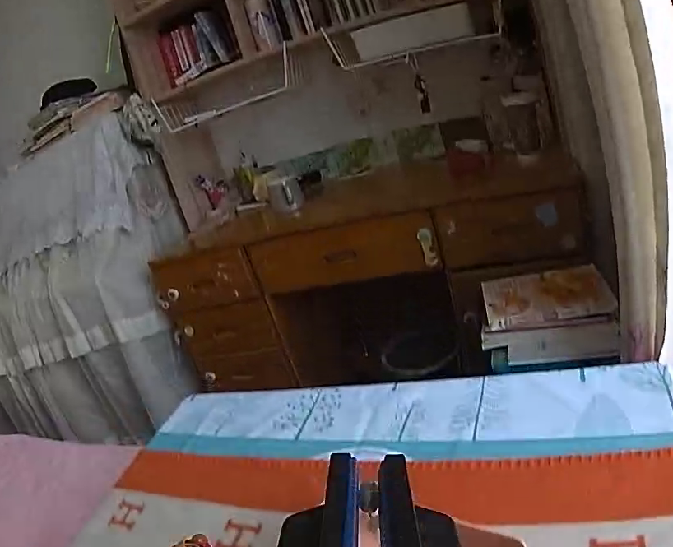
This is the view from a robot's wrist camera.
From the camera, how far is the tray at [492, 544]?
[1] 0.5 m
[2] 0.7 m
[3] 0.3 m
3
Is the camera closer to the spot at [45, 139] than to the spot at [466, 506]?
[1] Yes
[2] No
2
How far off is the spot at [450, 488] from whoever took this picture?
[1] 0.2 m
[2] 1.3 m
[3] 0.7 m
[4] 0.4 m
4
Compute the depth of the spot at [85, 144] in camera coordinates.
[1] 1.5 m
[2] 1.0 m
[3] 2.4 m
1
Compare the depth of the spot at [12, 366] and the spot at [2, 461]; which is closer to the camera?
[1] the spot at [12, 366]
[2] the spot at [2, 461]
2
